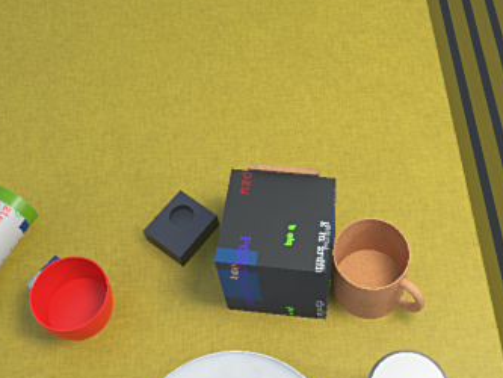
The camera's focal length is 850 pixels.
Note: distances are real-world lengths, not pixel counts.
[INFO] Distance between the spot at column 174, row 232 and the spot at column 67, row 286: 13.0 cm
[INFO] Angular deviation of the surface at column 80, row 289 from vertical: 90°
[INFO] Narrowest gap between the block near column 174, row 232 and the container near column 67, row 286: 6.3 cm
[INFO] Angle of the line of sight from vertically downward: 28°
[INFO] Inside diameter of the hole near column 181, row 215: 2.7 cm
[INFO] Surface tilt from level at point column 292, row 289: 90°
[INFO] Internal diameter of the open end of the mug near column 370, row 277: 7.4 cm
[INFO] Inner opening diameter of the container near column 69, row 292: 7.8 cm
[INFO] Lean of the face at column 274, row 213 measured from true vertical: 90°
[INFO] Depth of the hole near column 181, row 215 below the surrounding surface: 1.0 cm
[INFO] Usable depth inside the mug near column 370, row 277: 7.6 cm
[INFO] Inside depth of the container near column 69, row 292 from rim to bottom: 4.5 cm
